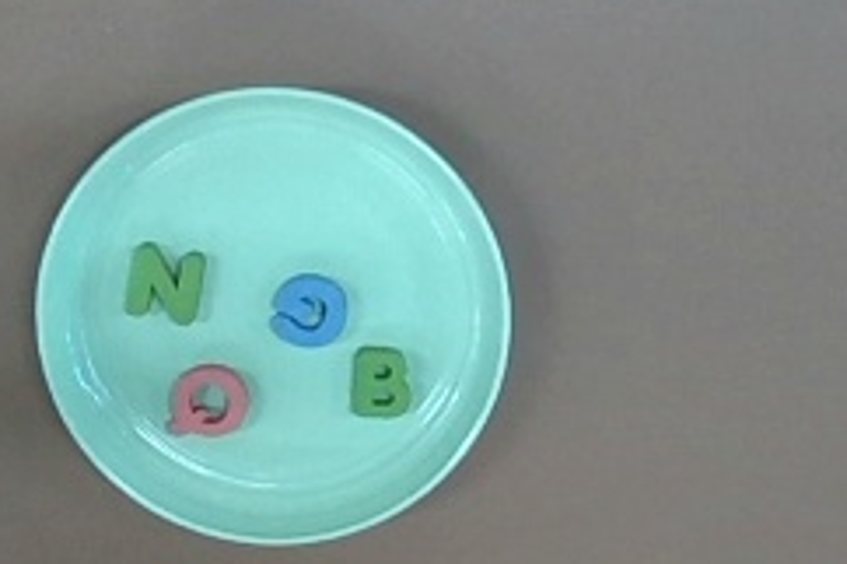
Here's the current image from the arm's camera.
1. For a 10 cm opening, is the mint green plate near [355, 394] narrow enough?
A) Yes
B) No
B
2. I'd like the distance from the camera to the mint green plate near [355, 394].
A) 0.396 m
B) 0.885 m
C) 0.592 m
C
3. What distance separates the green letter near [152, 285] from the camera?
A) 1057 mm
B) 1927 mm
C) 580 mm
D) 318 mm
C
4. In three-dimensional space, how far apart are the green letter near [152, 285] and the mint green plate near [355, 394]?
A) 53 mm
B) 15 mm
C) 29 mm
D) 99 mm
D
